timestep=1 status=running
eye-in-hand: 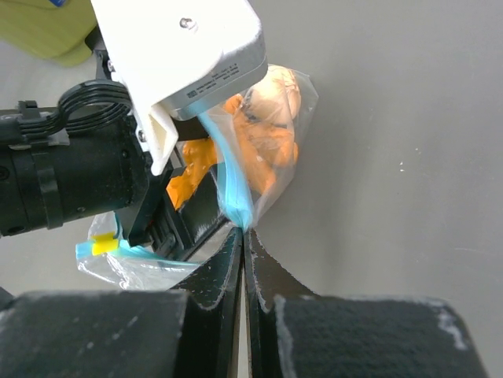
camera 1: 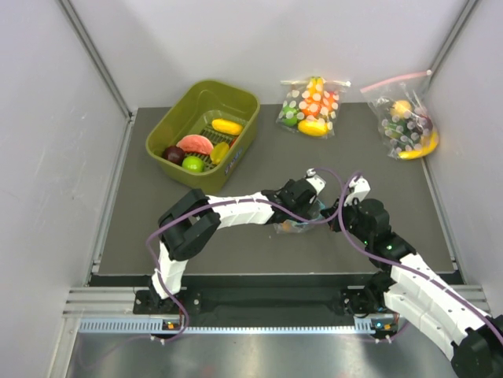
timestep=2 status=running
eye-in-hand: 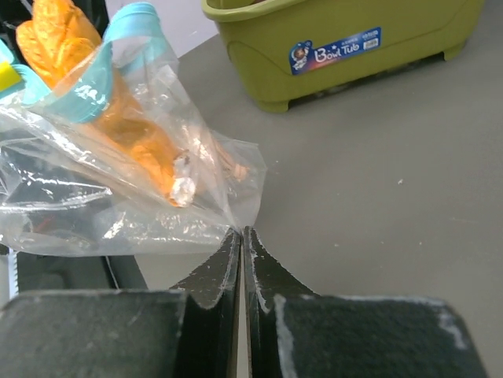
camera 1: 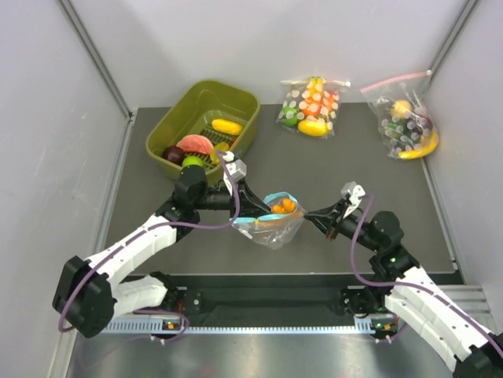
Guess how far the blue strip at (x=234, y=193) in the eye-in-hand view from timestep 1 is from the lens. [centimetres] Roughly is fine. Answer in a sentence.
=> It's roughly 13 cm from the lens.
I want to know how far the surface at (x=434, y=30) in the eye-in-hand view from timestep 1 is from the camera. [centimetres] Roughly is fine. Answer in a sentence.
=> It's 24 cm away.
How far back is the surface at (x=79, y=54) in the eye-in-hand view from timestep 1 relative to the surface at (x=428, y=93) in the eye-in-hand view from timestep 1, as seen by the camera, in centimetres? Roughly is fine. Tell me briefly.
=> Close to 14 cm.
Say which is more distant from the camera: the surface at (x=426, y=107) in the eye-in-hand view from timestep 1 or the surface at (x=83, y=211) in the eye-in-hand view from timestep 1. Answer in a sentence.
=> It's the surface at (x=426, y=107) in the eye-in-hand view from timestep 1.
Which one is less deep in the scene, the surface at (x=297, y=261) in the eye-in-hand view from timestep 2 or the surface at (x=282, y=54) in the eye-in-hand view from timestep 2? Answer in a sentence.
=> The surface at (x=297, y=261) in the eye-in-hand view from timestep 2 is closest.
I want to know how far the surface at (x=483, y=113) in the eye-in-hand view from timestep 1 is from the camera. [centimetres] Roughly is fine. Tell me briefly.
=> Roughly 21 cm from the viewpoint.
